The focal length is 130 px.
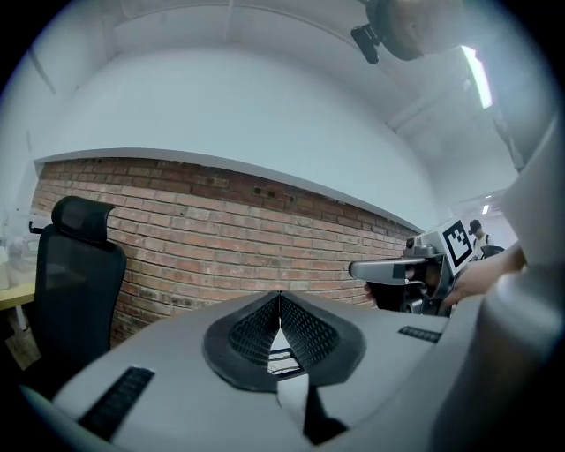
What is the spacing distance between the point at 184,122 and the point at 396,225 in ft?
5.93

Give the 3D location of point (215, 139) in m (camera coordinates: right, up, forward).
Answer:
(-0.285, 0.392, 0.496)

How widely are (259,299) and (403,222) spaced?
1499 millimetres

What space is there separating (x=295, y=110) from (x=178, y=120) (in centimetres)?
66.7

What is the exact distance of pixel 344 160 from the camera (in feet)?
2.44

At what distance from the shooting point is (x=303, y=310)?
79 mm

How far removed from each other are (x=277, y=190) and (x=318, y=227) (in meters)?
0.32

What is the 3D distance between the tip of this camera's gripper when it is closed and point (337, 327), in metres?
0.06

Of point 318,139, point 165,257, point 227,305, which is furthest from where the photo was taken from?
point 318,139

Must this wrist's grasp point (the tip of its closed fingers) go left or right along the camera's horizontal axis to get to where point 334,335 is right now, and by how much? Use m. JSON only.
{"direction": "right", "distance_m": 0.019}

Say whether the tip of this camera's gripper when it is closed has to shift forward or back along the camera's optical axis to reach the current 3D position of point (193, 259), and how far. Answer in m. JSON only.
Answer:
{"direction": "forward", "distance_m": 0.417}

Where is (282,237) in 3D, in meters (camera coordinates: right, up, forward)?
(0.015, -0.052, 0.681)

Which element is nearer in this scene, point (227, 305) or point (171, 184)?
point (227, 305)

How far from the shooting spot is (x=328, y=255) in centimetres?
75.7

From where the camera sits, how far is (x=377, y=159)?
911 millimetres

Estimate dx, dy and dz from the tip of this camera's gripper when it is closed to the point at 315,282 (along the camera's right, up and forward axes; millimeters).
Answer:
(193, -263, 593)

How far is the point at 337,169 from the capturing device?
2.312 feet

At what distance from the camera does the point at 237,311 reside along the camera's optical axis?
0.243 ft

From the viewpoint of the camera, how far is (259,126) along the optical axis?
577 mm

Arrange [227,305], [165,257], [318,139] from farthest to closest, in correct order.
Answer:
[318,139]
[165,257]
[227,305]

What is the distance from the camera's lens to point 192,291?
1.642ft

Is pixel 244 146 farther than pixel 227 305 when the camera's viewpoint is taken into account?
Yes

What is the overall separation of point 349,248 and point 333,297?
13.14 inches

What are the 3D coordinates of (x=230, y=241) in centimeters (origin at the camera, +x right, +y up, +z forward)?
(-22.8, -6.8, 59.5)

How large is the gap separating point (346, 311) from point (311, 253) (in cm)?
67.0

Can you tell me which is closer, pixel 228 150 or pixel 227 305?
pixel 227 305

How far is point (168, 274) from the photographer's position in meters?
0.48
